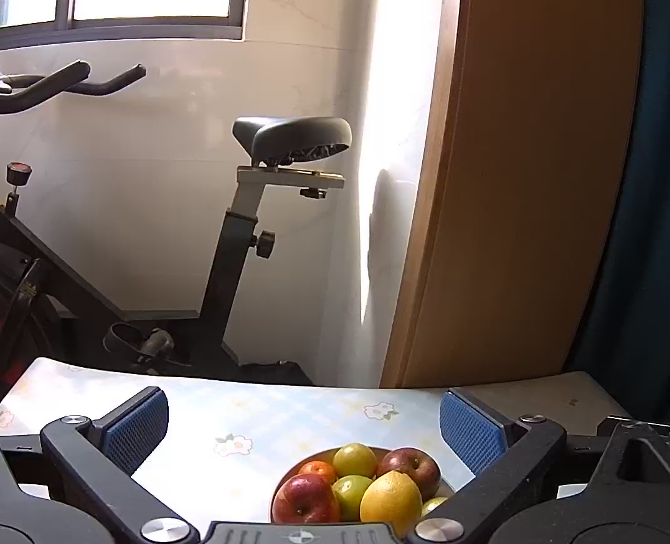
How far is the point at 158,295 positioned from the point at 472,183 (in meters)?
0.89

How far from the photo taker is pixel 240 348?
1272 mm

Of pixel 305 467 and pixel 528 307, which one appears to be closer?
pixel 305 467

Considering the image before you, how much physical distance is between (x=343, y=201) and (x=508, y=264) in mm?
552

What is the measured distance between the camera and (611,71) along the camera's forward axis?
0.53 m

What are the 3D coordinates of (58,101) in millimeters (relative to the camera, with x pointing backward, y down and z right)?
(-926, -421, -660)

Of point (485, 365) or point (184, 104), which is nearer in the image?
point (485, 365)

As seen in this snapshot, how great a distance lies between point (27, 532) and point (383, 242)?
751mm

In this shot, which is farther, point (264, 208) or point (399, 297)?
point (264, 208)

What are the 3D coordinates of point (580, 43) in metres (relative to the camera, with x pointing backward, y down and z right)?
(-0.502, -0.303, 0.331)

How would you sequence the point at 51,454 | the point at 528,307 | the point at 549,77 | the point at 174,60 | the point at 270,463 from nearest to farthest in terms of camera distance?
1. the point at 51,454
2. the point at 270,463
3. the point at 549,77
4. the point at 528,307
5. the point at 174,60

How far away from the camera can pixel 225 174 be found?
3.551 feet

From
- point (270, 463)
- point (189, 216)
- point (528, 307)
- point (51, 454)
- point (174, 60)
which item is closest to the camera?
point (51, 454)

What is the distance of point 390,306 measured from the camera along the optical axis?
0.74 metres

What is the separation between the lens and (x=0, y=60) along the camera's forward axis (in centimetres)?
84.2

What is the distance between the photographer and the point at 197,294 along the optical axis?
118.1cm

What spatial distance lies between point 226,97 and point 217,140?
0.11m

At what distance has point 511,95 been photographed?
51.8cm

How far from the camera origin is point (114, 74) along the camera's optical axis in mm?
931

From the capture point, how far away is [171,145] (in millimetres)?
1030

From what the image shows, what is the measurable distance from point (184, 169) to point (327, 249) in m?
0.42

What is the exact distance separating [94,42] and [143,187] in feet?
1.27

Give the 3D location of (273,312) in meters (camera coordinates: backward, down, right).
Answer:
(-1.250, 0.109, -0.166)
